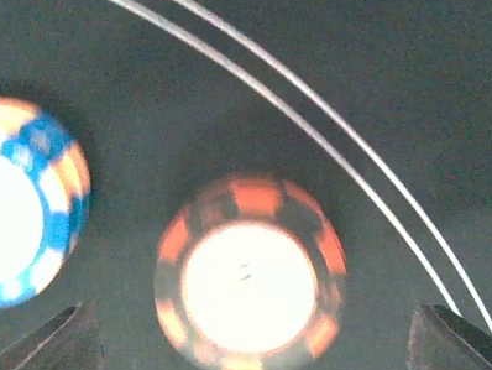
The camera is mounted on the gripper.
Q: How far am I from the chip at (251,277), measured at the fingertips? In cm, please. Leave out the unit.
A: 1
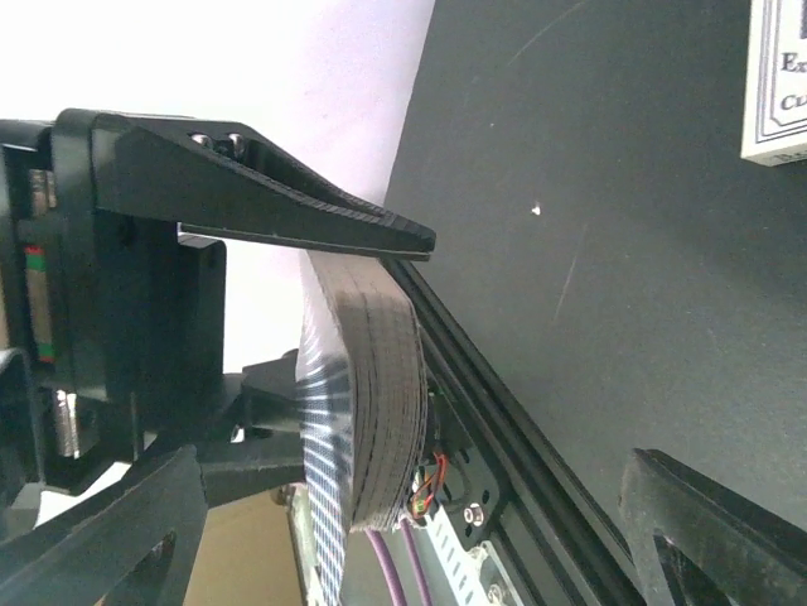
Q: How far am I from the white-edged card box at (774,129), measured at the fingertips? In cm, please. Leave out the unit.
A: 17
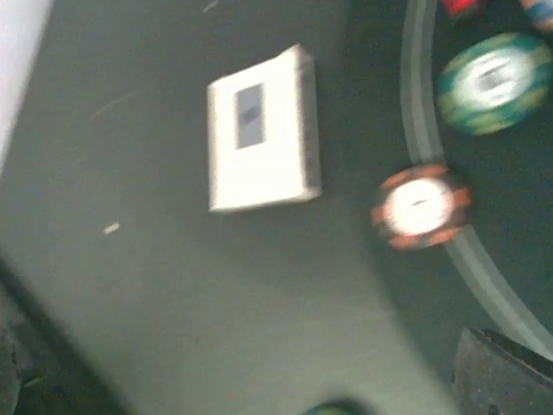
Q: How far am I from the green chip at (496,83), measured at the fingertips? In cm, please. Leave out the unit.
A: 19
